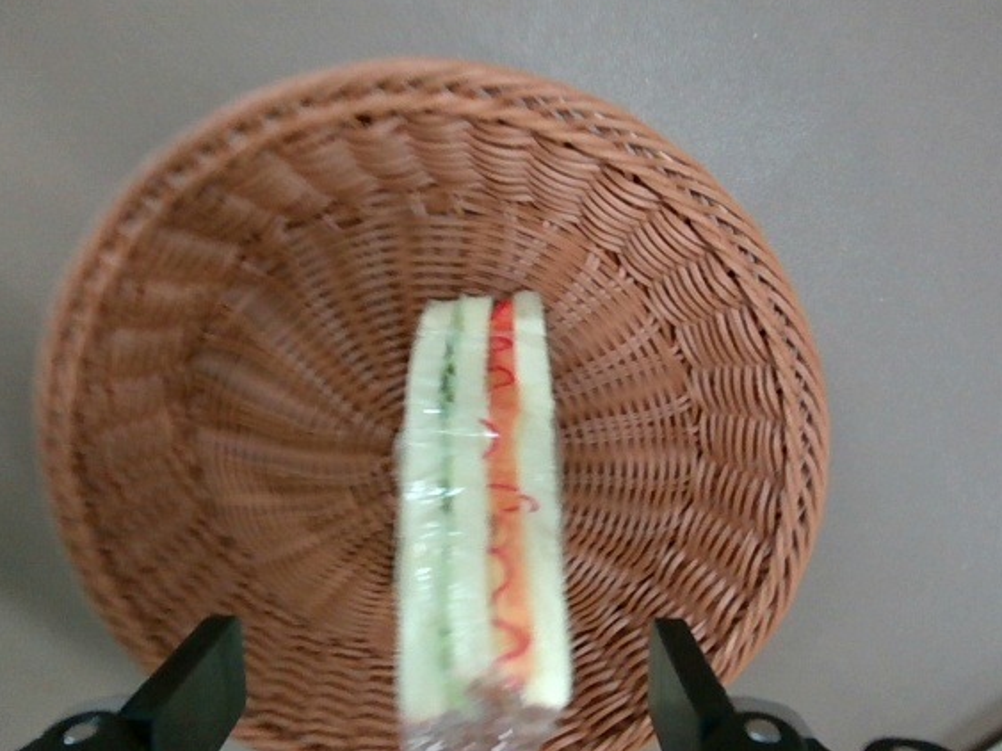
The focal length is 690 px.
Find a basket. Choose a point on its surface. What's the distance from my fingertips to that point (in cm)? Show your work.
Where the fingertips would meet: pixel (452, 629), depth ≈ 16.3 cm
Basket: pixel (239, 305), depth ≈ 28.2 cm
Forward = object depth - fingertip depth = 28.2 - 16.3 = 11.9 cm
Right of the fingertips ≈ -9.6 cm
Down from the fingertips ≈ -9.4 cm
Distance = √(forward² + right² + down²) = √(11.9² + (-9.6)² + (-9.4)²) = 17.9 cm
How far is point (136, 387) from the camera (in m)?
0.274
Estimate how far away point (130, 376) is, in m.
0.271
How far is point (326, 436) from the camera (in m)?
0.299
